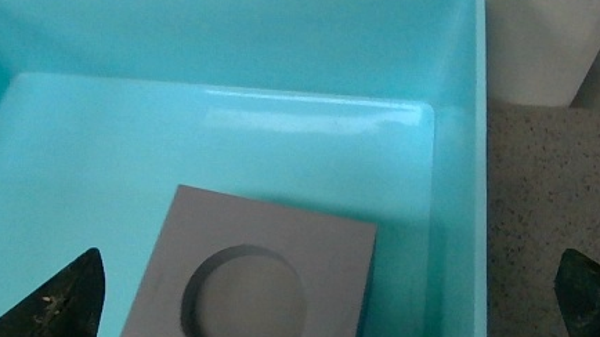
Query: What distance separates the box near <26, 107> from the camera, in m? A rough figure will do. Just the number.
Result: 0.39
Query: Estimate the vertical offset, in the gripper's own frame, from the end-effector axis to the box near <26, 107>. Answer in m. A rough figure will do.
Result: down 0.10
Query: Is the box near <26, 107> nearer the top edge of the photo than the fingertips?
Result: yes
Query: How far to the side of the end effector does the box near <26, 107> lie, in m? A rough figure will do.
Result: left 0.18
